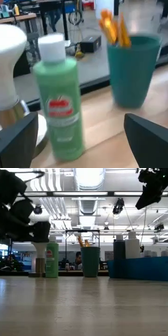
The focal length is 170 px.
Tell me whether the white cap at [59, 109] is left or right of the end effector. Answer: Left.
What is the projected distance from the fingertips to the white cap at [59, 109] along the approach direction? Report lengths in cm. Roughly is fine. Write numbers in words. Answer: Seven centimetres.
